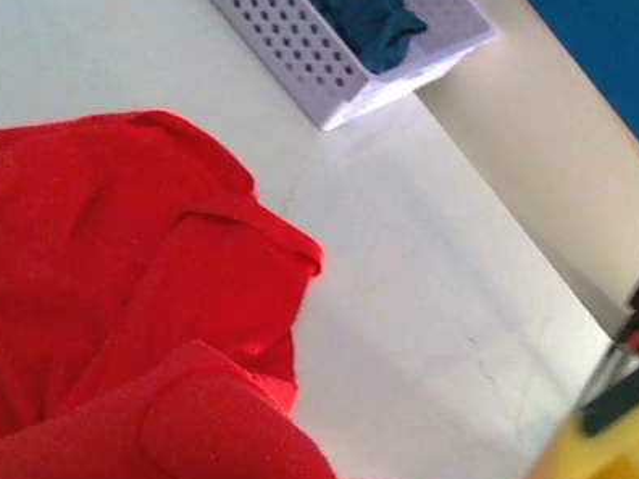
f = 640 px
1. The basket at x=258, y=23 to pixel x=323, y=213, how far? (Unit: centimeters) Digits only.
18
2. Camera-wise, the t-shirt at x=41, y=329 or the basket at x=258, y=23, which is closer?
t-shirt
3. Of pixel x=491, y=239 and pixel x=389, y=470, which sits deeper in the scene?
pixel x=491, y=239
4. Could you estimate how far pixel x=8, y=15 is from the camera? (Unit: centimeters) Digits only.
47
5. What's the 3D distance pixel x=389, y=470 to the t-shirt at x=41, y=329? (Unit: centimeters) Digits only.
24
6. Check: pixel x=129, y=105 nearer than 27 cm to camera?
no
